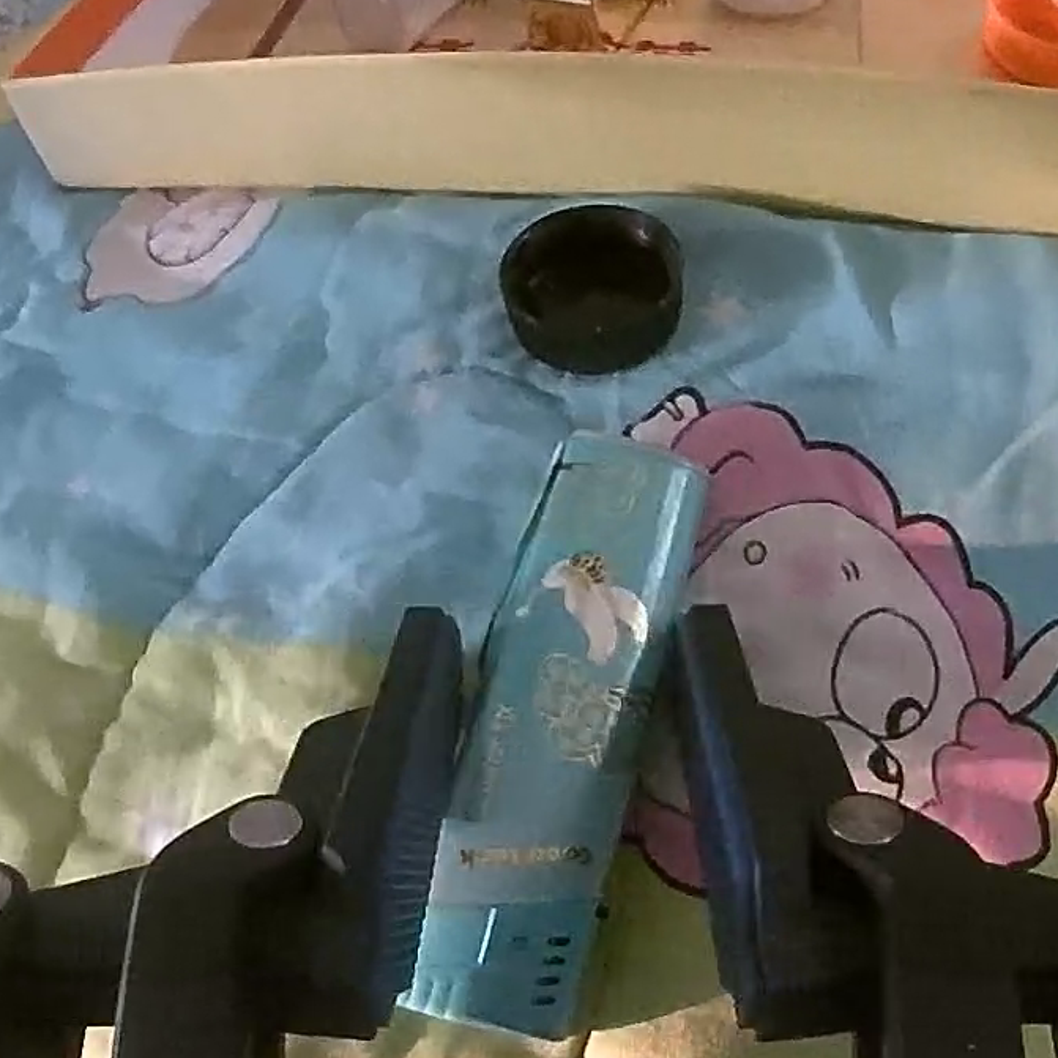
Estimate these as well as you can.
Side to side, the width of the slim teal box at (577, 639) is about 2 centimeters.
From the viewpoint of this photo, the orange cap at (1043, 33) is 20 centimeters away.
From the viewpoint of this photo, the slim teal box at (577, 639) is 12 centimeters away.
